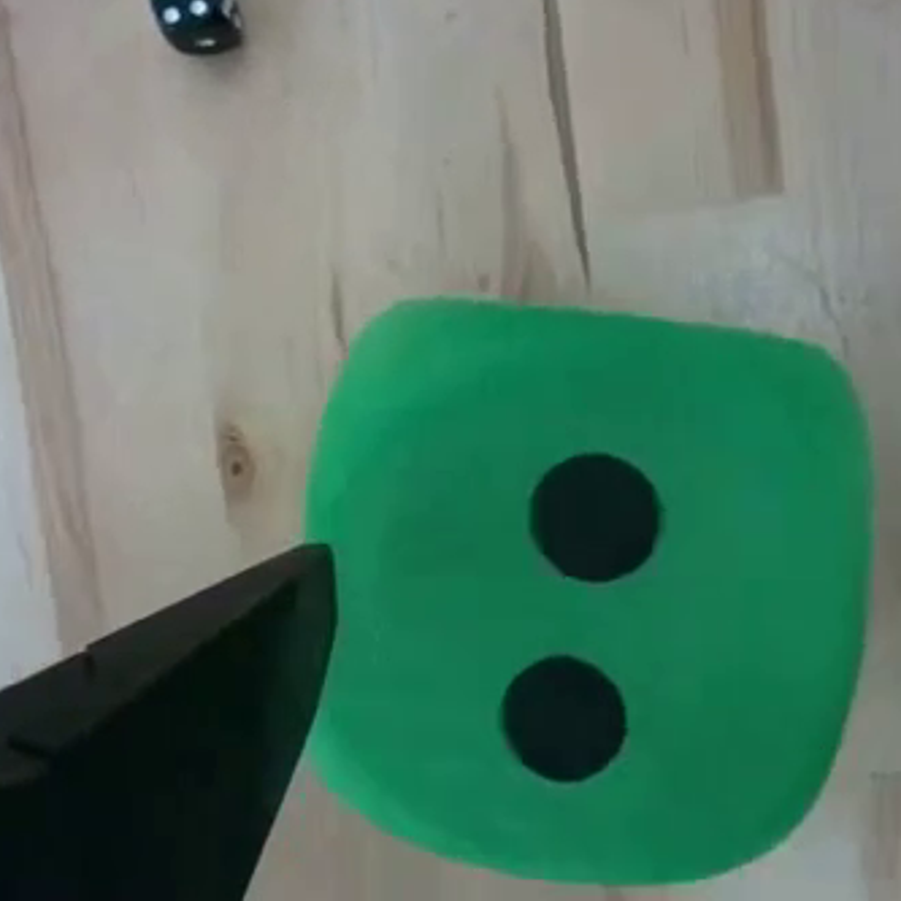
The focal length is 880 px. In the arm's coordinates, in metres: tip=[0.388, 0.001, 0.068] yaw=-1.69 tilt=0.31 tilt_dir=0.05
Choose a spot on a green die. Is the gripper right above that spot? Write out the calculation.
Green die: at (593, 591)
Spot straight below the gripper: (653, 569)
Offset right in the picture ~ -0.008 m
Offset up in the picture ~ -0.003 m
Picture right, in the arm's axes = (cos(yaw), sin(yaw)) = (cos(-1.69), sin(-1.69)) = (-0.119, -0.993)
Picture up, in the arm's axes = (-sin(yaw), cos(yaw)) = (0.993, -0.119)
Move = offset right * picture right + offset up * picture up = -0.008 * (-0.119, -0.993) + (-0.003) * (0.993, -0.119) = (-0.002, 0.008) m
New position = tip + move = (0.388, 0.001) + (-0.002, 0.008) = (0.386, 0.009) m
Distance to move = sqrt((-0.002)**2 + 0.008**2) = 0.008 m
Lined up (within 0.02 m)? 0.008 < 0.02, so yes
